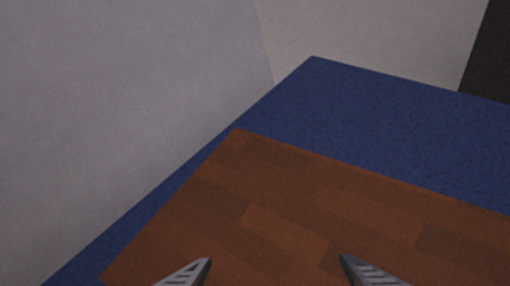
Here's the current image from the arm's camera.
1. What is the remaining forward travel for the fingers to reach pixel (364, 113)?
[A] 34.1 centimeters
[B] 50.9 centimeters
A
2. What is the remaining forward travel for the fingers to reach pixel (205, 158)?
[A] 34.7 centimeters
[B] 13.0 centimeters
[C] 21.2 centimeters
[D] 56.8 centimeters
A
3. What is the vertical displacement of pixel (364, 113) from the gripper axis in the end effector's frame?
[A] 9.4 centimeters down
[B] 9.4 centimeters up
B
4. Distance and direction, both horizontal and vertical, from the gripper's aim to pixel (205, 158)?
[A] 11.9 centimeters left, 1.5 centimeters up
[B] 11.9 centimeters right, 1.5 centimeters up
A
